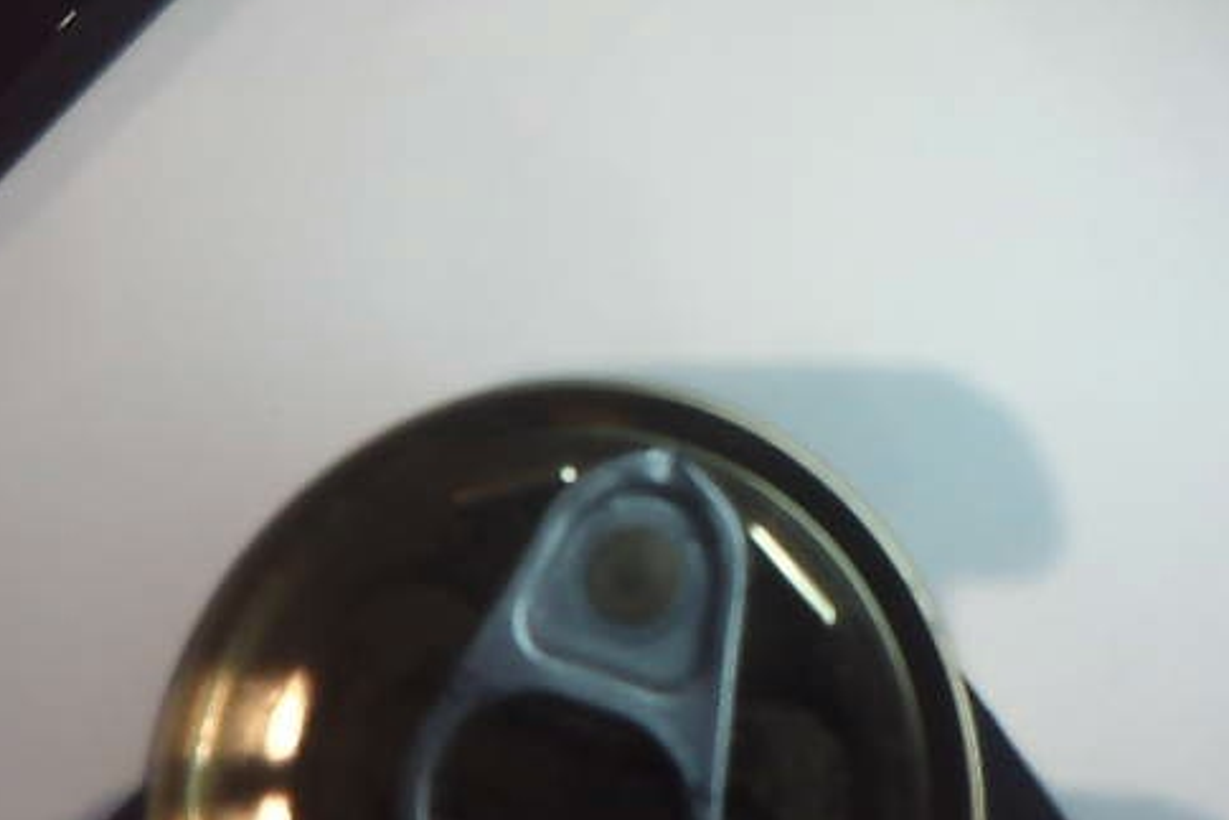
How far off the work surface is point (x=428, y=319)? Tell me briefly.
Measured up from the work surface, point (x=428, y=319) is at 0.0 centimetres.
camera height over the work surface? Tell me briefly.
The camera is 15.6 centimetres above the work surface.
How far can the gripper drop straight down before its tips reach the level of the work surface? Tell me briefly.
The fingertips are 5.4 centimetres off the work surface.
